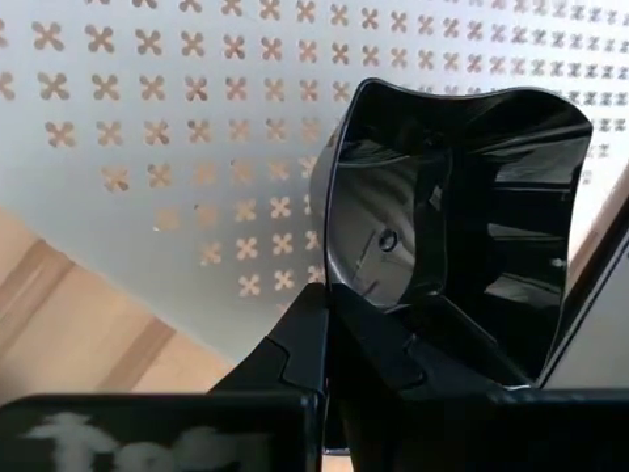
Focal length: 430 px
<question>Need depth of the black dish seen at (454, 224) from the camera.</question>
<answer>The black dish seen at (454, 224) sits about 6 in away.</answer>
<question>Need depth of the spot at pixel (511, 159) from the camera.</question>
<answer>The spot at pixel (511, 159) sits about 6 in away.</answer>
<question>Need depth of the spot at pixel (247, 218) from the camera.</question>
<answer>The spot at pixel (247, 218) sits about 5 in away.</answer>
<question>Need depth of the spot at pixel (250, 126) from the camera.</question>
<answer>The spot at pixel (250, 126) sits about 5 in away.</answer>
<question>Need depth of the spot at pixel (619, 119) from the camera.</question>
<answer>The spot at pixel (619, 119) sits about 8 in away.</answer>
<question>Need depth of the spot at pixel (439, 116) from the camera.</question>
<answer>The spot at pixel (439, 116) sits about 5 in away.</answer>
